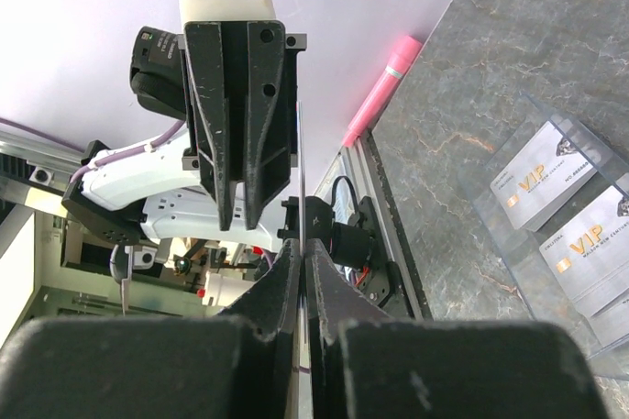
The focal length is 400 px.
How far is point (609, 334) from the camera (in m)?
0.272
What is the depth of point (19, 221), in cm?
423.1
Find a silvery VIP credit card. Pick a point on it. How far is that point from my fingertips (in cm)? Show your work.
Where the fingertips would meet: pixel (304, 246), depth ~ 14.9 cm
Silvery VIP credit card: pixel (548, 167), depth ~ 32.8 cm
Ahead = object depth - fingertip depth = 32.8 - 14.9 = 17.9 cm
Right of the fingertips ~ 20.2 cm
Down from the fingertips ~ -4.5 cm
Total distance = sqrt(ahead**2 + right**2 + down**2) = sqrt(17.9**2 + 20.2**2 + (-4.5)**2) = 27.4 cm
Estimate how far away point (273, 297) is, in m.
0.088
